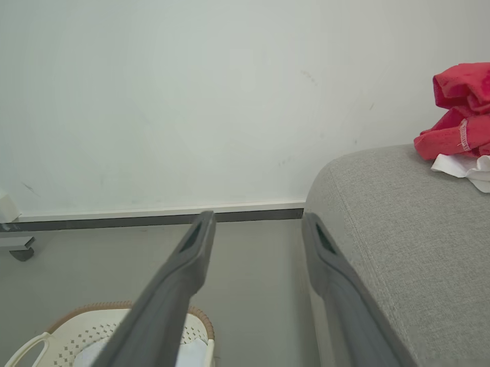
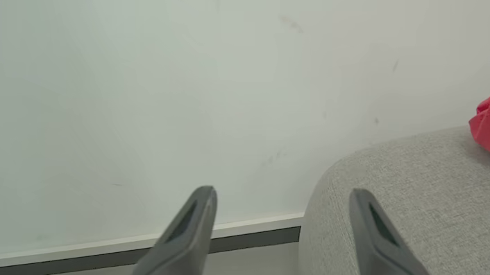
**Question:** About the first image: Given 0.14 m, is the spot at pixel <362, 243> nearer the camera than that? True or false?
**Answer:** False

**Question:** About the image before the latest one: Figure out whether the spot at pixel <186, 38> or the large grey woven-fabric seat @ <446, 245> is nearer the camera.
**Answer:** Of the large grey woven-fabric seat @ <446, 245> and the spot at pixel <186, 38>, the camera is closer to the large grey woven-fabric seat @ <446, 245>.

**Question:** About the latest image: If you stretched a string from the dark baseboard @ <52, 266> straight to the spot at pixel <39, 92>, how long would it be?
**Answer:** The segment joining the dark baseboard @ <52, 266> and the spot at pixel <39, 92> has a length of 0.397 m.

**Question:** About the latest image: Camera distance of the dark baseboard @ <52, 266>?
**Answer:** The camera sees the dark baseboard @ <52, 266> at a depth of 0.753 m.

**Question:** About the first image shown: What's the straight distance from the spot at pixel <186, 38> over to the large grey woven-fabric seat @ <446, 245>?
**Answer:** The distance of the spot at pixel <186, 38> from the large grey woven-fabric seat @ <446, 245> is about 0.633 m.

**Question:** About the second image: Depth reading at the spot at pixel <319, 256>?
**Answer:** The depth at the spot at pixel <319, 256> is 0.281 m.

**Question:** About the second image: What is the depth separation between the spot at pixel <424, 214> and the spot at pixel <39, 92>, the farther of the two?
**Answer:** The front-to-back separation from the spot at pixel <424, 214> back to the spot at pixel <39, 92> is 0.368 m.

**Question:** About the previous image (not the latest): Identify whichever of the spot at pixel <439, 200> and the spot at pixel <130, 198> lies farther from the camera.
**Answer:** Of the spot at pixel <439, 200> and the spot at pixel <130, 198>, the camera is farther from the spot at pixel <130, 198>.

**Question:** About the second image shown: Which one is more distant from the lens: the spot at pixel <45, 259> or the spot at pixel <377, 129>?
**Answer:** Measured from the camera, the farther of the spot at pixel <45, 259> and the spot at pixel <377, 129> is the spot at pixel <45, 259>.

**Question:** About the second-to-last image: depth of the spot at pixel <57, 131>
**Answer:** The spot at pixel <57, 131> lies at roughly 0.740 m from the camera.

